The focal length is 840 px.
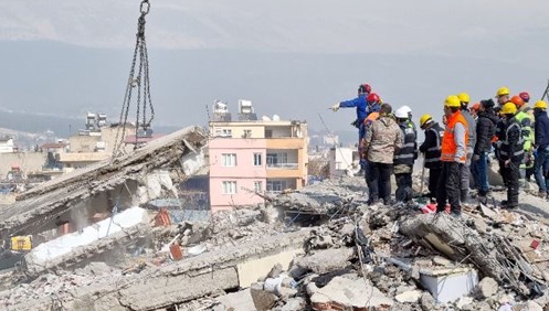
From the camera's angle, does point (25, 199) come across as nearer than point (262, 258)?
No

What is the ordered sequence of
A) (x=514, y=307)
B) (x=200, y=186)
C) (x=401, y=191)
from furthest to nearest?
1. (x=200, y=186)
2. (x=401, y=191)
3. (x=514, y=307)

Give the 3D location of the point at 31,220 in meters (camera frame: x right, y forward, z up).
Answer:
(-3.71, 12.88, -1.00)

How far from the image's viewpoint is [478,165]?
38.3ft

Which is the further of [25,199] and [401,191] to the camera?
[25,199]

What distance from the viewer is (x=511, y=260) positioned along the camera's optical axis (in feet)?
28.0

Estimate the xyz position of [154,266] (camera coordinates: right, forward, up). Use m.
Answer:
(-1.62, 11.26, -1.50)

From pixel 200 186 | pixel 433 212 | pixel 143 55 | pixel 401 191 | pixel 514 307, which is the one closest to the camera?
pixel 514 307

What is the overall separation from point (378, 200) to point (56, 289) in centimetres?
445

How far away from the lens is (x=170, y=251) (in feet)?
40.7

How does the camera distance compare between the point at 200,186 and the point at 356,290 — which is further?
the point at 200,186

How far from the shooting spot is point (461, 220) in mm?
9225

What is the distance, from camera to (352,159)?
39975mm

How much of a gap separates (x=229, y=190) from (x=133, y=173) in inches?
1320

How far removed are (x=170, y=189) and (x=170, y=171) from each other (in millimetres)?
279

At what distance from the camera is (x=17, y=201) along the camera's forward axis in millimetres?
13590

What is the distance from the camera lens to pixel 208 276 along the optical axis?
10033mm

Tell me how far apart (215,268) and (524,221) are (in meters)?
3.90

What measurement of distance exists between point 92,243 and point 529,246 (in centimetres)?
654

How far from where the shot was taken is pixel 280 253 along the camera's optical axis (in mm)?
10369

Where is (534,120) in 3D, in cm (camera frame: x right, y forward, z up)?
(391, 1258, 52)

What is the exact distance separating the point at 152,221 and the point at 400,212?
476 cm

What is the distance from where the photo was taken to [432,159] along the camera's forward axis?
1033cm
